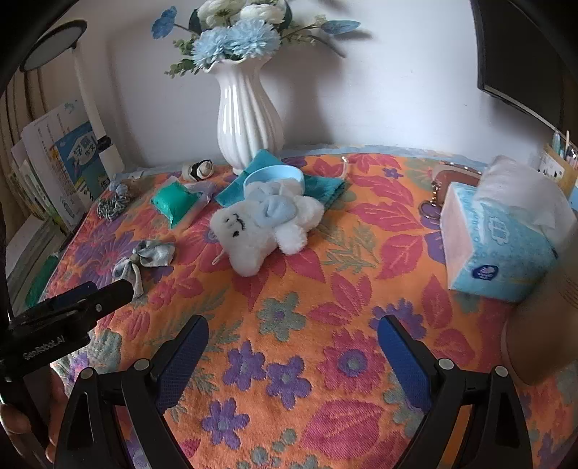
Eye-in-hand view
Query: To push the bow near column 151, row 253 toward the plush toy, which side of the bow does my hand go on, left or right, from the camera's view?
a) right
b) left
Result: b
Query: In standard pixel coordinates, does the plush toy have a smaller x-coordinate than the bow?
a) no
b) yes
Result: a
